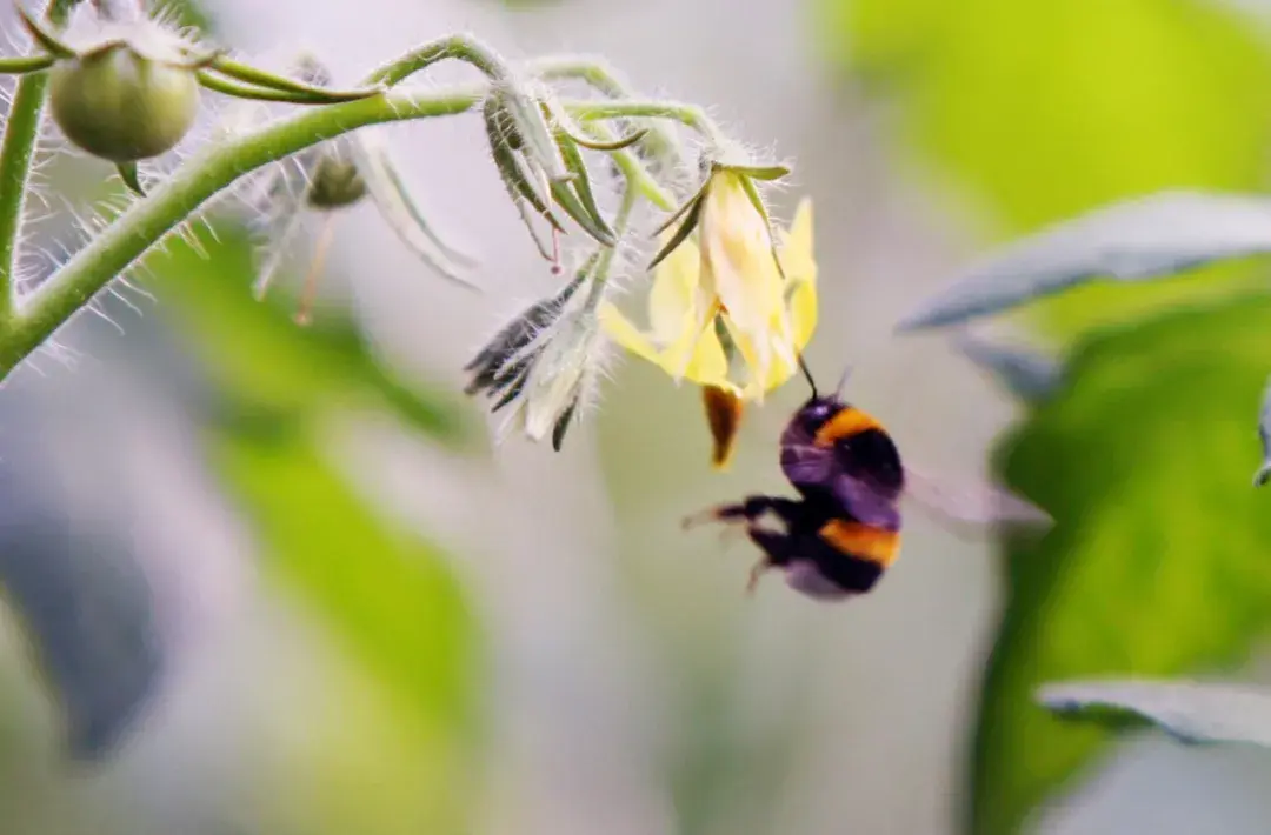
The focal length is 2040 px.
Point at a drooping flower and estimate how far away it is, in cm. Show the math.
Position in the image: (716, 308)
Edge pixels: (716, 466), (803, 201)
Apparent size = sqrt((803 - 716)^2 + (466 - 201)^2) = 279 px
True size: about 2.1 cm
Depth = focal length * true size / apparent size = 2040 * 2.1 / 279 = 15.4 cm
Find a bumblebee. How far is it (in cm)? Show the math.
Position in the image: (846, 502)
Edge pixels: (684, 522), (1039, 509)
Apparent size = sqrt((1039 - 684)^2 + (522 - 509)^2) = 355 px
True size: about 3.1 cm
Depth = focal length * true size / apparent size = 2040 * 3.1 / 355 = 17.8 cm
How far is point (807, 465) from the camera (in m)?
0.173
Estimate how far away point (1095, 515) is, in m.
0.197
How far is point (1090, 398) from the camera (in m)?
0.195
